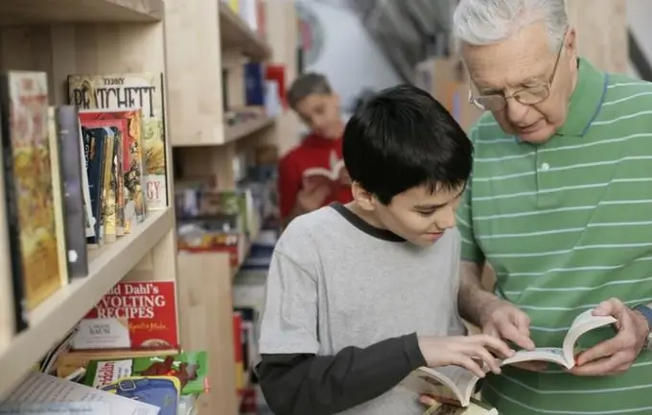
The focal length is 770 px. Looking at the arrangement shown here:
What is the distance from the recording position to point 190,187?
111 inches

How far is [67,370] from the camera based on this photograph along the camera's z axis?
123 cm

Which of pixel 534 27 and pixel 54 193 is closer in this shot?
pixel 54 193

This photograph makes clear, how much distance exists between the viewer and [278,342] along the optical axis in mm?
1168

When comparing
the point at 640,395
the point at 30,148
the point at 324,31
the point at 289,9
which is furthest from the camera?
the point at 324,31

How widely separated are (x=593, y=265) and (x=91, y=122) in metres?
0.87

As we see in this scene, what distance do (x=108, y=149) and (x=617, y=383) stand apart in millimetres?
953

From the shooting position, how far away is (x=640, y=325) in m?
1.27

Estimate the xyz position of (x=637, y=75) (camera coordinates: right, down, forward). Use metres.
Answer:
(1.52, -0.65, 3.78)

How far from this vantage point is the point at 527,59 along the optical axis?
1305mm

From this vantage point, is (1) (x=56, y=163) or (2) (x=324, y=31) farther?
(2) (x=324, y=31)

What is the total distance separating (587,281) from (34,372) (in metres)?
0.91

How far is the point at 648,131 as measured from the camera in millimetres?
1350

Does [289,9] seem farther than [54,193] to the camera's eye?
Yes

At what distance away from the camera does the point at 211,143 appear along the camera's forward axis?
2100mm

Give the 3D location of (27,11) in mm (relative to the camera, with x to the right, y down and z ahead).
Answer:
(-430, -282, 1112)

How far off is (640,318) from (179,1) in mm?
1397

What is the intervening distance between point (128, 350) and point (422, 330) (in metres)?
0.50

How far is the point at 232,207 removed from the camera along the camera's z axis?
2.75 m

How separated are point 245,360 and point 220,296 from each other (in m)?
0.69

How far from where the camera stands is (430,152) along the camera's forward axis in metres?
1.16

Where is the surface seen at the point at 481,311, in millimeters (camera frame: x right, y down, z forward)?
(281, 189, 1395)

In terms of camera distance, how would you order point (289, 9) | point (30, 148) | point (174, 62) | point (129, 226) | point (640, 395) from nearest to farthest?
point (30, 148)
point (129, 226)
point (640, 395)
point (174, 62)
point (289, 9)
